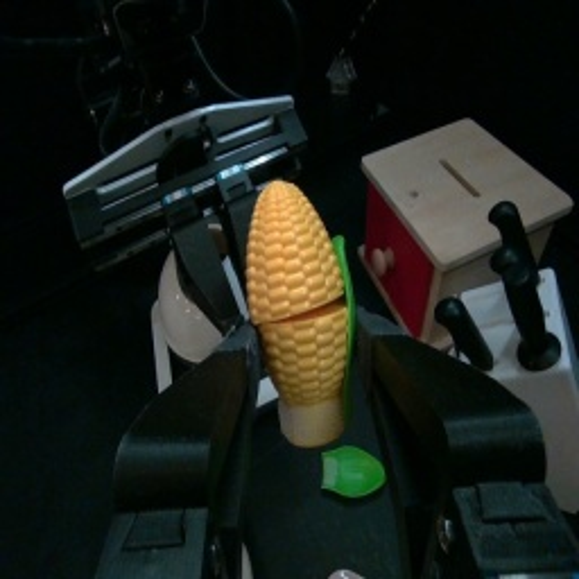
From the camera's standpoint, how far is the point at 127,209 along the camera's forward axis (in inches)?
7.45

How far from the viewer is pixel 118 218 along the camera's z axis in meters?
0.188

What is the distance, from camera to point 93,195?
0.187m

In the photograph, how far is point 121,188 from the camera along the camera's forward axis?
191mm

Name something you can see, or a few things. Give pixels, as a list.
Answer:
- yellow corn cob (297,290)

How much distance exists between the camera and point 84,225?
0.182 metres
